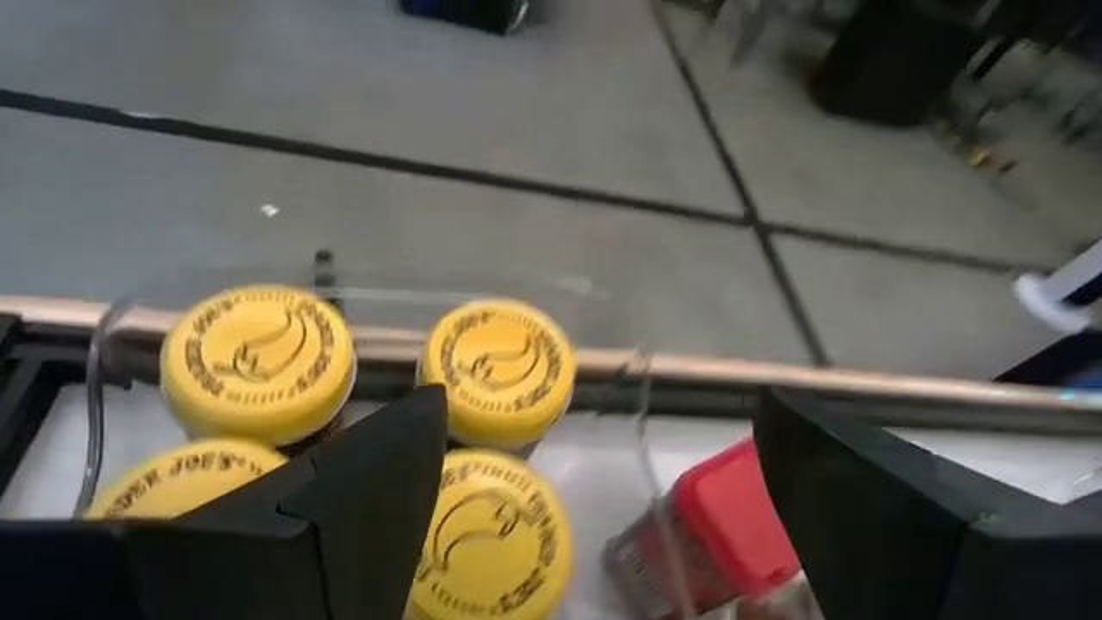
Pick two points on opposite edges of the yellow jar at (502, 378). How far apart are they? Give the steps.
Real size ~ 4.9 cm
Edges: (442, 318), (550, 426)
Size in pixels = sqrt((550 - 442)**2 + (426 - 318)**2) = 153 px
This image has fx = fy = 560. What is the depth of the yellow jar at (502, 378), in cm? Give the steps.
Depth = focal length * real size / size in pixels = 560 * 4.9 / 153 = 17.9 cm
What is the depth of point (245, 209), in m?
1.466
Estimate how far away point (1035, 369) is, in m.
0.508
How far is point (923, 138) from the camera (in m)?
3.154
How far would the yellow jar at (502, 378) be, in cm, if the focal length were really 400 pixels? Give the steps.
Depth = focal length * real size / size in pixels = 400 * 4.9 / 153 = 12.8 cm
